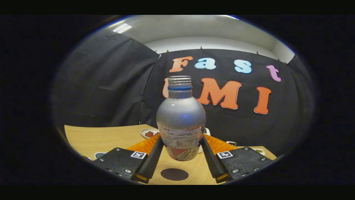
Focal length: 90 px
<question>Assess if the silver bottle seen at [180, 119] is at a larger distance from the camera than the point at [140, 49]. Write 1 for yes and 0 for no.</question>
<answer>0</answer>
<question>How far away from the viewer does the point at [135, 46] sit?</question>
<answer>0.775 meters.</answer>
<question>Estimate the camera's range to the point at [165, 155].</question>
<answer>0.397 meters.</answer>
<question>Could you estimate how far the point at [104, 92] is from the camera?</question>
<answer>0.619 meters.</answer>
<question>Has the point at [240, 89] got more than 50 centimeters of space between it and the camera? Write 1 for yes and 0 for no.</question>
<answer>1</answer>
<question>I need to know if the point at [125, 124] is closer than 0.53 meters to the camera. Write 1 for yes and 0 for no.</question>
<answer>0</answer>
